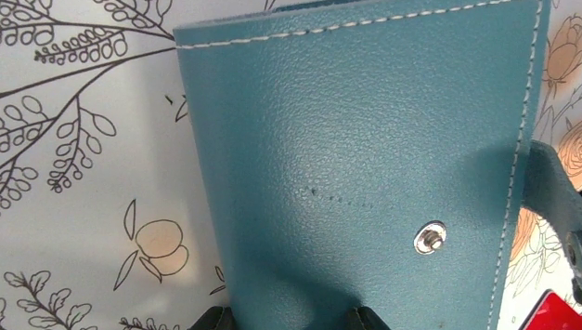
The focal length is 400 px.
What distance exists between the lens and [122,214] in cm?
7.8

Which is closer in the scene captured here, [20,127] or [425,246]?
[20,127]

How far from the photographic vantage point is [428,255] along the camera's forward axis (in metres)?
0.094

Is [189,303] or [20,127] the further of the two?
[189,303]

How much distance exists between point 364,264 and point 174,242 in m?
0.041

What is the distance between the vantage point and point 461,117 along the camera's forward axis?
0.271 feet

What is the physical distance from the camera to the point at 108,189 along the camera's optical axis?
7.6cm

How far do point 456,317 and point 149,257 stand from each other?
80 millimetres

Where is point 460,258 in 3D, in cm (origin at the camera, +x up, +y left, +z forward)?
(-2.3, -4.2, 9.8)

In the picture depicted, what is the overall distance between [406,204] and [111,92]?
0.062 metres

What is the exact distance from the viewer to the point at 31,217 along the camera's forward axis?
2.80 inches

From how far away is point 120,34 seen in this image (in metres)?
0.070

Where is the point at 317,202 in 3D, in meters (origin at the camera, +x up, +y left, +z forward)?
(-0.007, -0.005, 0.077)

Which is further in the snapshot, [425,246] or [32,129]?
[425,246]

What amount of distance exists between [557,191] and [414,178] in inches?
1.52

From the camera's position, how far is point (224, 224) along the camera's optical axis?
0.076m

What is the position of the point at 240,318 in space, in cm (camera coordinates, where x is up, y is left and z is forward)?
(-3.3, 1.1, 8.4)

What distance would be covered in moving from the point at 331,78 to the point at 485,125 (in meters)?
0.038

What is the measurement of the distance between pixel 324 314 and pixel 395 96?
4.9 cm

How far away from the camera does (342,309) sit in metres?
0.090

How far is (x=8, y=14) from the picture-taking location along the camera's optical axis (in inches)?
2.48
